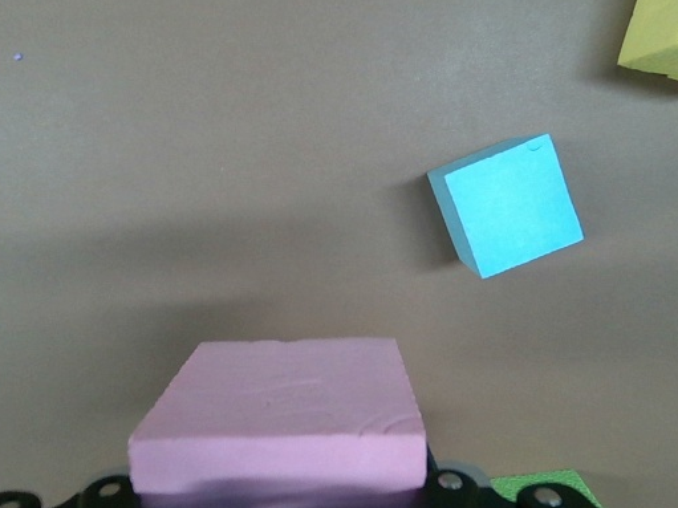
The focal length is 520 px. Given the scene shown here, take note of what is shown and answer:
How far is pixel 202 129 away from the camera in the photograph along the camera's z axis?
322 mm

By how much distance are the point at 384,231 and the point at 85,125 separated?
0.203 m

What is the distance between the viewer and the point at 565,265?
0.339m

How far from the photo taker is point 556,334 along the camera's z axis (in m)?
0.348

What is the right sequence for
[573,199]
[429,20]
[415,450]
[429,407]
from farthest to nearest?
1. [429,407]
2. [573,199]
3. [429,20]
4. [415,450]

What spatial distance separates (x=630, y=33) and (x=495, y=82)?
3.27 inches

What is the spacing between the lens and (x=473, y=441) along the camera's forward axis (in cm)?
36.3

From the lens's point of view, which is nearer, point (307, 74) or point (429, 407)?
point (307, 74)

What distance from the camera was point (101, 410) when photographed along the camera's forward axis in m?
0.358

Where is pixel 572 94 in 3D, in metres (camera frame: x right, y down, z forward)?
(0.146, -0.099, 0.319)

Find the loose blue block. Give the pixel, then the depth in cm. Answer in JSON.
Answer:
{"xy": [507, 204], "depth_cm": 27.0}

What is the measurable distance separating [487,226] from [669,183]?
0.148 metres

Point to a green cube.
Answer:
(572, 478)

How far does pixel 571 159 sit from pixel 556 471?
8.54 inches

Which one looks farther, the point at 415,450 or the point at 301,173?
the point at 301,173

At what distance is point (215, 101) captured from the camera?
1.045 feet

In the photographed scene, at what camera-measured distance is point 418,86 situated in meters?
0.317

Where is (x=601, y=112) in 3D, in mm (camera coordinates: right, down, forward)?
(165, -89, 321)

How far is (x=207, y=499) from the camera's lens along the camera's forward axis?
0.108m
